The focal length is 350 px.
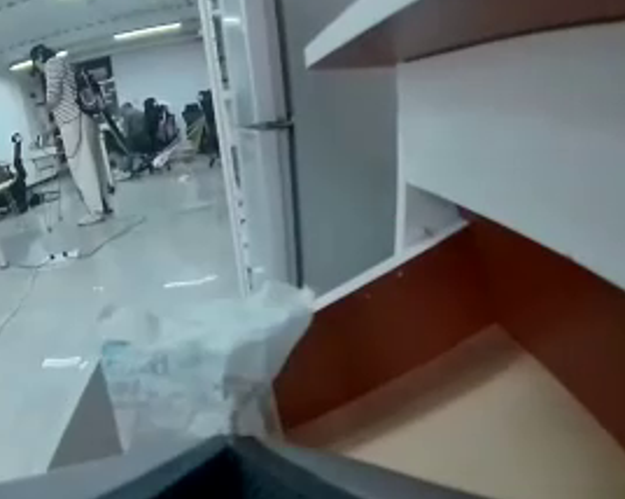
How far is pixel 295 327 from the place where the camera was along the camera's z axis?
11.7 centimetres

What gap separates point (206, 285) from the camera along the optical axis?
1.549 meters

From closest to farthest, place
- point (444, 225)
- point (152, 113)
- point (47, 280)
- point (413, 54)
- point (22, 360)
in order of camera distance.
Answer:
point (413, 54) → point (444, 225) → point (22, 360) → point (47, 280) → point (152, 113)

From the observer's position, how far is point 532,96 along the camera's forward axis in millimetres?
117

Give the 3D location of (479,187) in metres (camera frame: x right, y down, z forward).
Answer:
(0.079, -0.029, 0.163)

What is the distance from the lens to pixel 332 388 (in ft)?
0.891

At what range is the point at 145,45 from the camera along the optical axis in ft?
11.233

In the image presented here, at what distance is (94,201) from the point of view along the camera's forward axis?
102.49 inches

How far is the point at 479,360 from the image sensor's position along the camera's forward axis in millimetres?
260

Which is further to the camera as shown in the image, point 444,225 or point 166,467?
point 444,225

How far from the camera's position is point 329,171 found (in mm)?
565

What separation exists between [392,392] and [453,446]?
0.214 feet

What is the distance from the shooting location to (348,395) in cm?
27.8

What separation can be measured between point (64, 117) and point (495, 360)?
3.060 meters

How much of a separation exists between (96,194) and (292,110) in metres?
2.748

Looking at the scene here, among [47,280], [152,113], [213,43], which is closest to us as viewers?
[213,43]

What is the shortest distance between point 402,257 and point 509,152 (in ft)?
0.390

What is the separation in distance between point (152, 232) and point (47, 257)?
29.81 inches

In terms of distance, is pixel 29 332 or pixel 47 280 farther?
pixel 47 280

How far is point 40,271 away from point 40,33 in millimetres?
3261

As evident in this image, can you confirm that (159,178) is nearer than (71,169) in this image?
No

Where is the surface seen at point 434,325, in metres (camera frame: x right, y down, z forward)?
(0.095, 0.057, 0.267)

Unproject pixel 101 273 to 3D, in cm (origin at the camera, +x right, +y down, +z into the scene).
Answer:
(-114.2, 13.1, 168.3)
